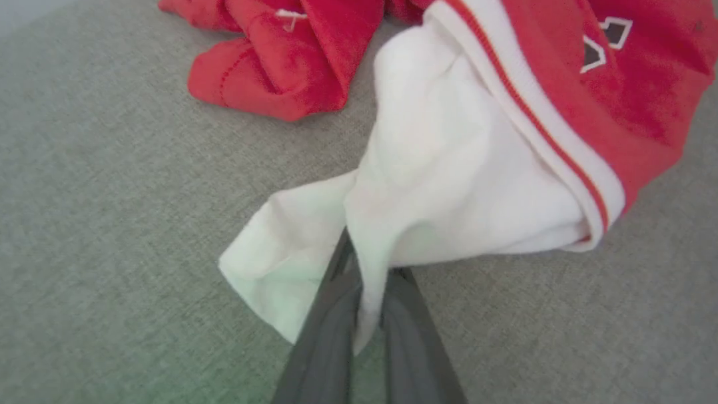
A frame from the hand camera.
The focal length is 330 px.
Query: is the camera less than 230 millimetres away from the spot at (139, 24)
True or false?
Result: True.
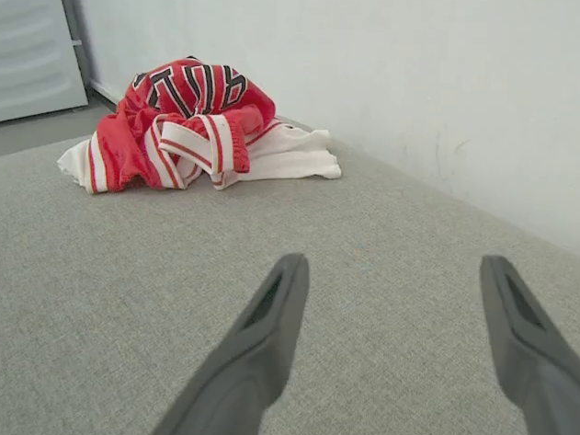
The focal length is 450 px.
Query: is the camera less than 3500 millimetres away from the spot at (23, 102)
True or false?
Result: True.
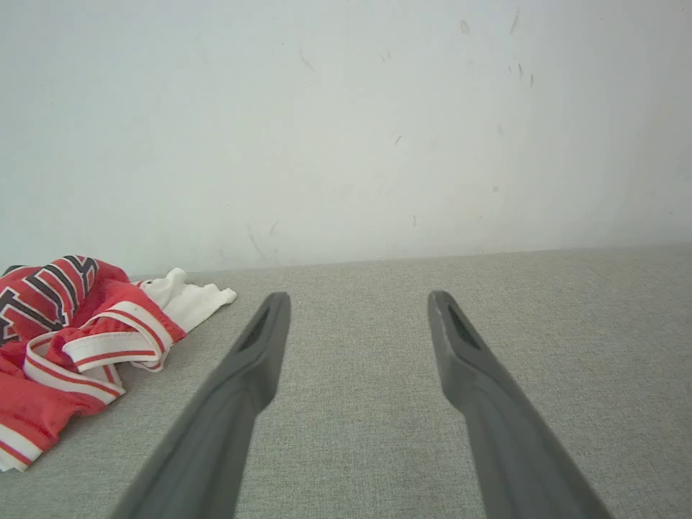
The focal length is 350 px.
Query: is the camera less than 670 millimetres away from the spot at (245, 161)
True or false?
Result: True.
